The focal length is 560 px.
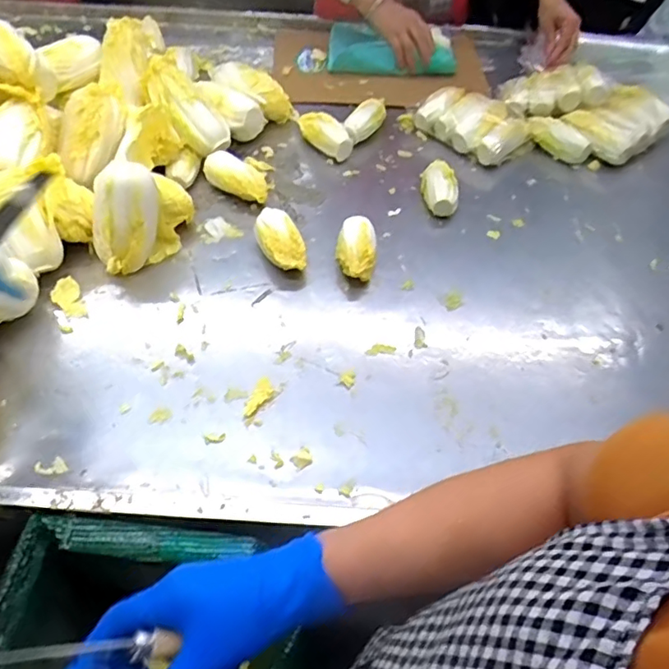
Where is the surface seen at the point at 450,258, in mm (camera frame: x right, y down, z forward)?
(169, -110, 814)

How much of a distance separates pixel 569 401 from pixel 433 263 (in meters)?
0.260

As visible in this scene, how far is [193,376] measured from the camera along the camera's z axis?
0.671 meters

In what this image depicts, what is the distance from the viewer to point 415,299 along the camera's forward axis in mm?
756

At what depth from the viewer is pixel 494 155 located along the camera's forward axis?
91.7cm

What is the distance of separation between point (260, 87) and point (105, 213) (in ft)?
1.334

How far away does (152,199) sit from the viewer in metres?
0.722

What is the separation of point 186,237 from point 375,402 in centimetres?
38.2

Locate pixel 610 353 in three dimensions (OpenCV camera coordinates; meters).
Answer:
(0.351, 0.025, 0.715)

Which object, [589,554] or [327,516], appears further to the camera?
[327,516]

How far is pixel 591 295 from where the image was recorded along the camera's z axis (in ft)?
2.561

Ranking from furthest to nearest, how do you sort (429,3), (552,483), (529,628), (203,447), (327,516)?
(429,3), (203,447), (327,516), (552,483), (529,628)

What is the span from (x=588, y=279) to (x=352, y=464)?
17.65 inches

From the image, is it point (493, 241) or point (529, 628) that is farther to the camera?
point (493, 241)

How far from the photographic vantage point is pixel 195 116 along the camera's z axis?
86.4 centimetres

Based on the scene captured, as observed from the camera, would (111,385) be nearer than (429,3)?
Yes

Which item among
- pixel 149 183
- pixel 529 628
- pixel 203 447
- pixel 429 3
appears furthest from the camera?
pixel 429 3

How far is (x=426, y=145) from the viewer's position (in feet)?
3.241

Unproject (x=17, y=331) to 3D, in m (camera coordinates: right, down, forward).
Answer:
(-0.400, -0.004, 0.709)

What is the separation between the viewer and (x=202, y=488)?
577mm

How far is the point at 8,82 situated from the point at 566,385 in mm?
833

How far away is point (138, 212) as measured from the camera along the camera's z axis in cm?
71.5

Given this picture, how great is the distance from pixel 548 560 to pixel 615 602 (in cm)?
5.0
